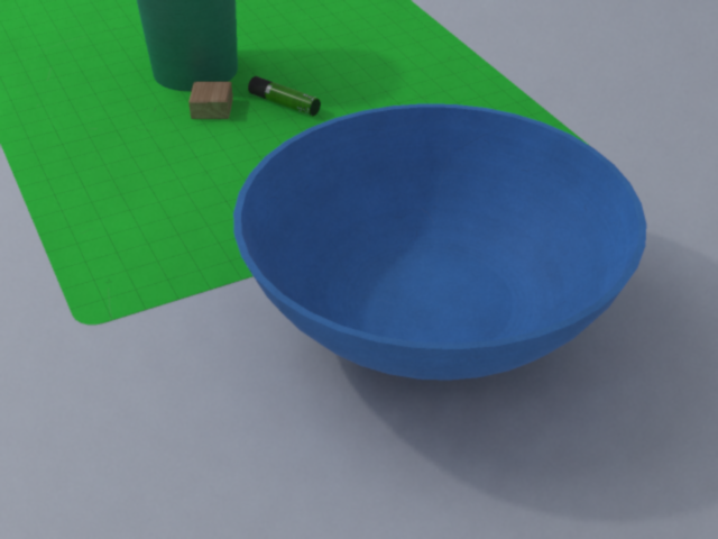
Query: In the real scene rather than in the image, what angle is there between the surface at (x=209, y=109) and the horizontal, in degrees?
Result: 90
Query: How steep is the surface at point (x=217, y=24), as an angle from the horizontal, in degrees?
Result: 87
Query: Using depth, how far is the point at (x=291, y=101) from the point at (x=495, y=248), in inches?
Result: 6
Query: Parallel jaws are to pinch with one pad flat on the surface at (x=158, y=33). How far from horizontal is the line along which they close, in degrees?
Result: 4
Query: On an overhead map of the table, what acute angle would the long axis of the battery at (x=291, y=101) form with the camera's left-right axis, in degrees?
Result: 36
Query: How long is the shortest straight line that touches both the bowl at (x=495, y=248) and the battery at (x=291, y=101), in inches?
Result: 4
